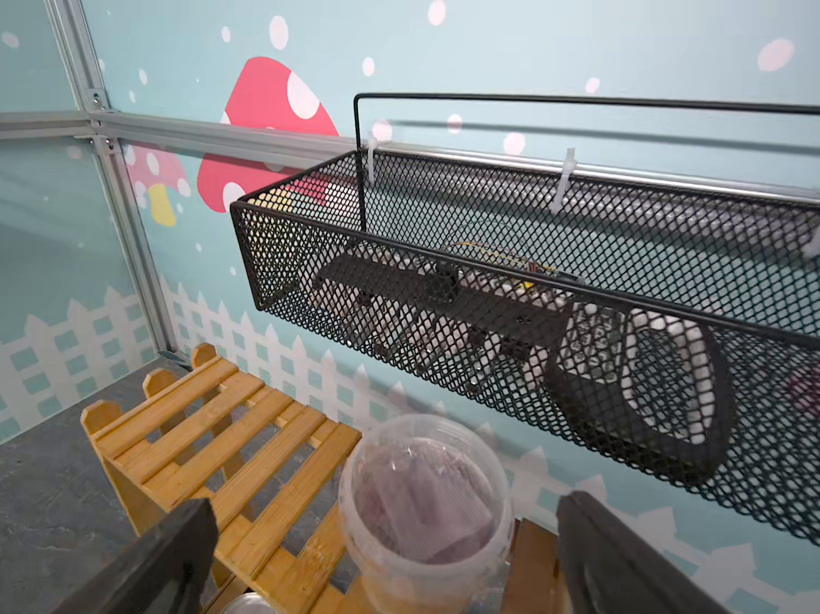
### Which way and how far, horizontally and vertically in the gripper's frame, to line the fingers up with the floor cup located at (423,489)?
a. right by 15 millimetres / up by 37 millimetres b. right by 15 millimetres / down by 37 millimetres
b.

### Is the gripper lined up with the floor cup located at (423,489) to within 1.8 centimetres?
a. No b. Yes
a.

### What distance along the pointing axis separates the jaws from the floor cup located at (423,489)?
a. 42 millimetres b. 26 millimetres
a.

